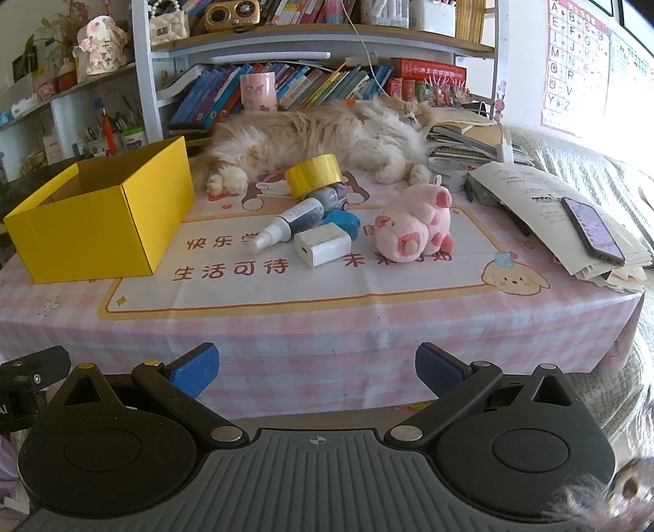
(1) Find a pink plush pig and give the pixel.
Solution: (413,229)
